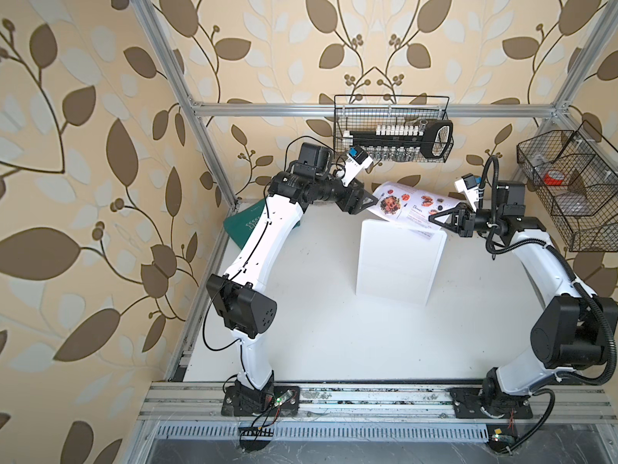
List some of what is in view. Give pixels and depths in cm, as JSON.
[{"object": "aluminium frame bars", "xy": [559, 110], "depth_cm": 90.5}, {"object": "white narrow menu rack", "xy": [385, 252], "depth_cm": 78.1}, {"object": "red item in basket", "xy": [551, 177], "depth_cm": 82.0}]
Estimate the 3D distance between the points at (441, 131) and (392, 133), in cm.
14.1
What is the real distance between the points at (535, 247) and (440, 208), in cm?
23.8
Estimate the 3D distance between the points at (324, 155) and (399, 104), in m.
0.46
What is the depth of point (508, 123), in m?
0.98
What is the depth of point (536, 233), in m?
0.59
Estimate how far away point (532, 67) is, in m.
0.85
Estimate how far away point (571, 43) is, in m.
0.80
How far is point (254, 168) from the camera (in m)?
1.14
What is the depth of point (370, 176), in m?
1.16
